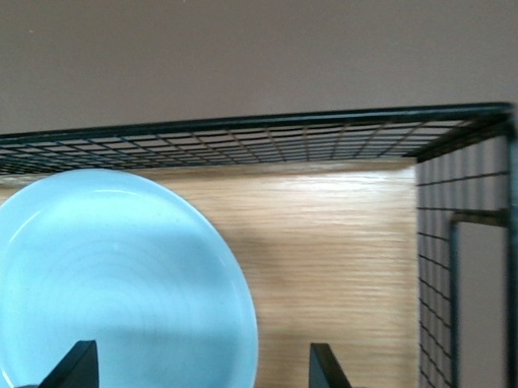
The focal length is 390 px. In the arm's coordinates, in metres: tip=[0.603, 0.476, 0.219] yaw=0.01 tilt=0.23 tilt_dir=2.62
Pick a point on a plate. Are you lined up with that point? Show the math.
Plate: pixel (93, 254)
Spot straight below the gripper: (231, 321)
Gap right in the picture: about -0.085 m
Gap up in the picture: about 0.036 m
Picture right, in the arm's axes = (cos(yaw), sin(yaw)) = (cos(0.01), sin(0.01)) = (1.000, 0.010)
Picture up, in the arm's axes = (-sin(yaw), cos(yaw)) = (-0.010, 1.000)
Move = gap right * picture right + gap up * picture up = -0.085 * (1.000, 0.010) + 0.036 * (-0.010, 1.000) = (-0.085, 0.035) m
Goal = tip + move = (0.603, 0.476) + (-0.085, 0.035) = (0.518, 0.511) m
Length of the move = sqrt((-0.085)^2 + 0.035^2) = 0.092 m
Lined up (within 0.02 m)? 0.092 >= 0.02, so no
